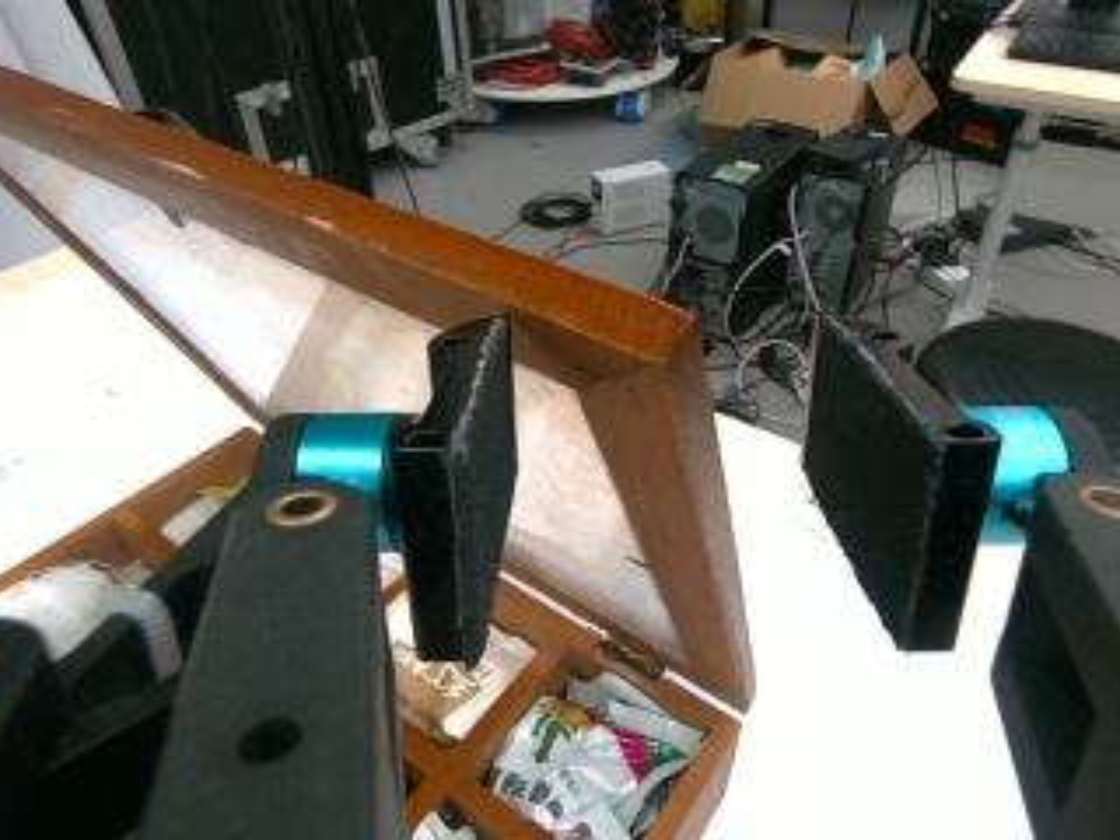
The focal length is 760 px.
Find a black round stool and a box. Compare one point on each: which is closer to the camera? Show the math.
Black round stool: pixel (1013, 358), depth ≈ 86.3 cm
Box: pixel (757, 82), depth ≈ 237.5 cm
Compare the depths: 86.3 < 237.5
Answer: black round stool
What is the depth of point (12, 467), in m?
0.409
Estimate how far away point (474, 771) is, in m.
0.230
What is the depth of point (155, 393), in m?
0.459
